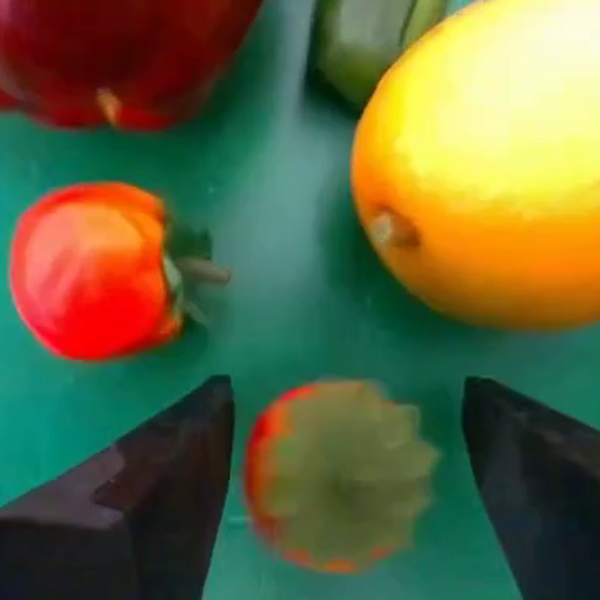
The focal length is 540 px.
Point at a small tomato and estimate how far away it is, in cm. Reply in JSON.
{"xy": [337, 472], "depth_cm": 9.0}
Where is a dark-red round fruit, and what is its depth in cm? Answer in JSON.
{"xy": [72, 60], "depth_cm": 7.0}
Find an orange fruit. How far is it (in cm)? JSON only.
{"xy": [590, 159], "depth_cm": 6.9}
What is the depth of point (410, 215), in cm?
8.0
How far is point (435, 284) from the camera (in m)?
0.086
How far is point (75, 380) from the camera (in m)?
0.112
